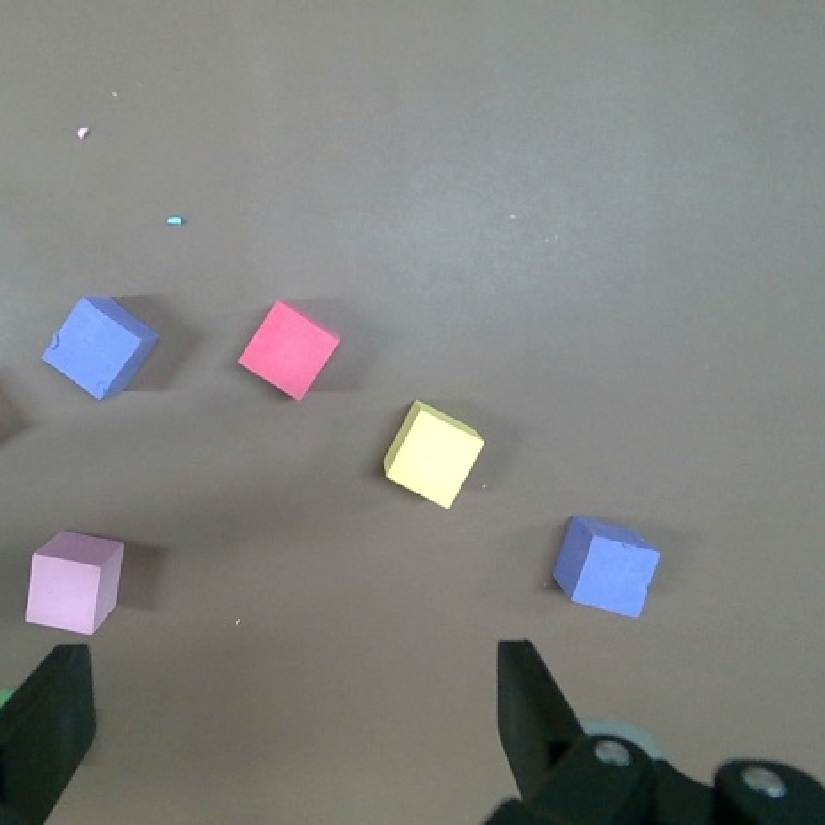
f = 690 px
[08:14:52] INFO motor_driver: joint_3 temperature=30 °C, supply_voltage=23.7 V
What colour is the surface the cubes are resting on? The surface is a grey-brown colour.
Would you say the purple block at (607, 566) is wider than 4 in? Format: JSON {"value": false}
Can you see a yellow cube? Yes, there is one.
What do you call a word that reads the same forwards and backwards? A palindrome.
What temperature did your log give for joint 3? The log gave 30 °C for joint 3.
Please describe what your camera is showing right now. Several coloured cubes are spread out on a plain grey-brown surface, with dark gripper parts visible along the bottom edge.
